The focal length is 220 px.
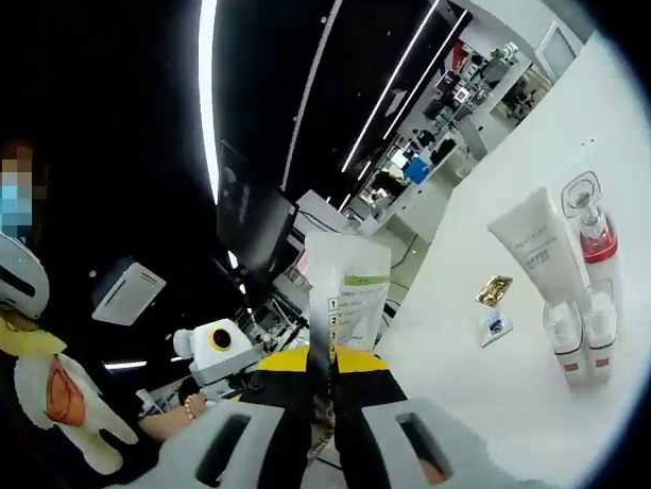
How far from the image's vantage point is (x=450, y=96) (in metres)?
3.557

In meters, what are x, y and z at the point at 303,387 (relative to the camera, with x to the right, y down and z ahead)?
(-0.008, 0.054, 0.072)

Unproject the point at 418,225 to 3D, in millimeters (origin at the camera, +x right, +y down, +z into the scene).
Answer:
(1318, -267, 2973)

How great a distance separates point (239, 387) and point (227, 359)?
0.033 meters

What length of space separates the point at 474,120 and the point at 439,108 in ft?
11.282

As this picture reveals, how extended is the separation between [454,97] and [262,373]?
18.068ft

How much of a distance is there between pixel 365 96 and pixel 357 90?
0.453 metres

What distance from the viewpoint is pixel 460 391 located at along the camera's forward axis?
22.8cm

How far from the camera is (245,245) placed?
0.948 metres

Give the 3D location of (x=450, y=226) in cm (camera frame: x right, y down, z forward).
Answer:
(47.5, -6.8, 75.6)

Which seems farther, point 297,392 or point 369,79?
point 369,79

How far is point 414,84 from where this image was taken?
4.890m

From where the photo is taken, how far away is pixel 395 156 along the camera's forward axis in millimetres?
5406

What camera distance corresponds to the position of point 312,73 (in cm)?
233.9

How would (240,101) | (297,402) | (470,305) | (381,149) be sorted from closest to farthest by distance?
(297,402) → (470,305) → (240,101) → (381,149)

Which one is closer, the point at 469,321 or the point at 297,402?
the point at 297,402

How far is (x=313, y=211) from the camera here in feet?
17.298

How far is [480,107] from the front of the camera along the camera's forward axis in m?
1.937

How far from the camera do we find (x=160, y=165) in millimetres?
1774

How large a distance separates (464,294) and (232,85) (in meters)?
2.627

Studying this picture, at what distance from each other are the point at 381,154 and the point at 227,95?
452.6 cm

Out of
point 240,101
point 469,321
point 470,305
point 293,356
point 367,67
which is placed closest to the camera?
point 293,356

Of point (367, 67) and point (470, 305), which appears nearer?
point (470, 305)
